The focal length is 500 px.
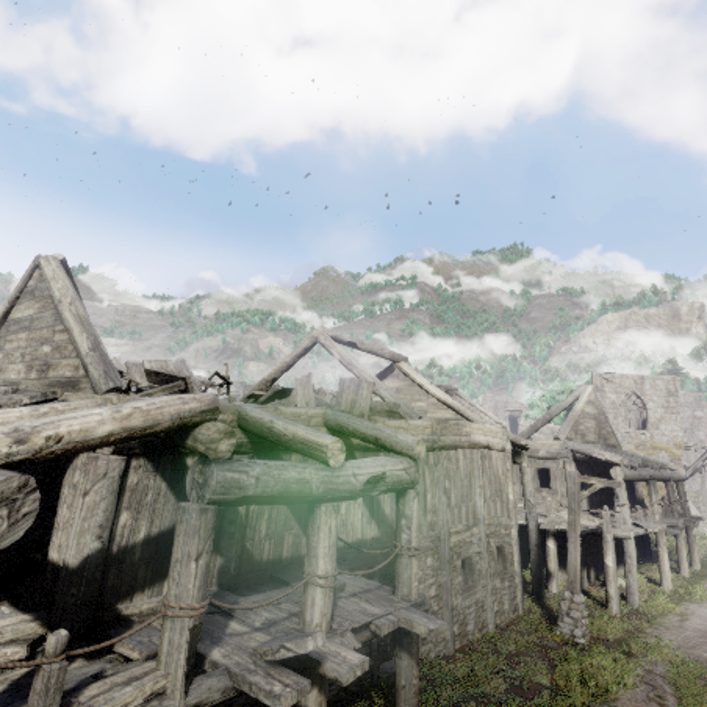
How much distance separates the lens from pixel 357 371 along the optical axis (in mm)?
16631

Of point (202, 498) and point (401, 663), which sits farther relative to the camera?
point (401, 663)

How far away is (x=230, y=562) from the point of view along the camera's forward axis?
882 cm

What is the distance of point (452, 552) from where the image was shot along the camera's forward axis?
48.4 feet

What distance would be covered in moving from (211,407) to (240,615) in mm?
3334

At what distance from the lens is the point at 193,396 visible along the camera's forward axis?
6.44 meters

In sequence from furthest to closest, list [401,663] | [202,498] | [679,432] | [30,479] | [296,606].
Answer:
1. [679,432]
2. [401,663]
3. [296,606]
4. [202,498]
5. [30,479]

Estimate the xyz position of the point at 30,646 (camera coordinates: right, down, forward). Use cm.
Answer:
(-391, 351, 639)

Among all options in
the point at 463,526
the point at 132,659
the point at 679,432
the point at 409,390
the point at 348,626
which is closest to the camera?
the point at 132,659

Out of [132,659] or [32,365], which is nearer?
[132,659]

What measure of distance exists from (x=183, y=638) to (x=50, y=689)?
1.27 meters

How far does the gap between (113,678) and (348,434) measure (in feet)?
19.0

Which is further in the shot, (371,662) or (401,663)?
(371,662)

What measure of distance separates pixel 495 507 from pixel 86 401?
13576mm

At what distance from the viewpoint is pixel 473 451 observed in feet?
54.0

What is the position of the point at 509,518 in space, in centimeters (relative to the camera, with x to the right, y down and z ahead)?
(524, 552, 1784)

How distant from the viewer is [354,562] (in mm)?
11403

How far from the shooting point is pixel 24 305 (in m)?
11.2

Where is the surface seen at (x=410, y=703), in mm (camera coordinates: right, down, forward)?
(912, 5645, 8877)

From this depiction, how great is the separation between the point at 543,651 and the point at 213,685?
39.6 feet

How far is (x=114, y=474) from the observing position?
7.42 meters

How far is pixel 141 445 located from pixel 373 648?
23.8 ft

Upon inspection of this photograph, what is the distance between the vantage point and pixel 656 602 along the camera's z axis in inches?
829
